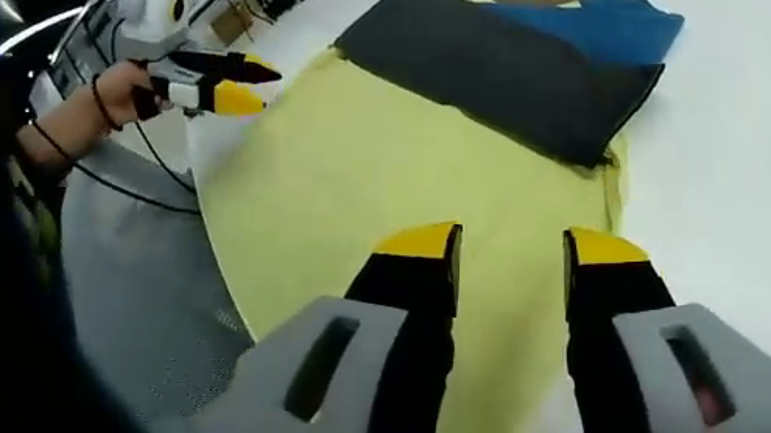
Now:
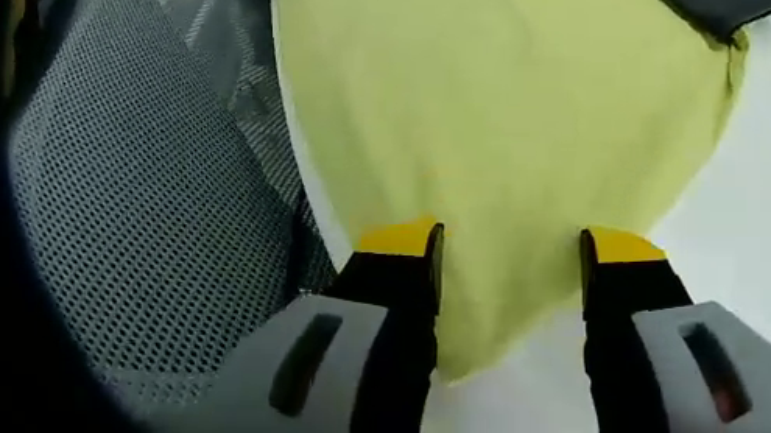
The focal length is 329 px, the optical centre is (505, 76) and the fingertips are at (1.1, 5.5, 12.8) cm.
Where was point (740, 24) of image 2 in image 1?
[611, 135]
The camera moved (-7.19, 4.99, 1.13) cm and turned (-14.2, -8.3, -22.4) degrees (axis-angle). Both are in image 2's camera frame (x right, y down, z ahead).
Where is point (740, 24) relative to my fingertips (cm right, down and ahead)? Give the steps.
Match in image 1: (611, 135)
Lens distortion: too large to triangulate
Depth by eye ≈ 16.4 cm
Right of the camera ≈ 14.6 cm
Down from the camera ≈ -3.3 cm
Offset = (right, down, depth) - fingertips = (14.6, -3.3, 16.4) - (1.1, 5.5, 12.8) = (13.5, -8.8, 3.6) cm
Between the fingers? no
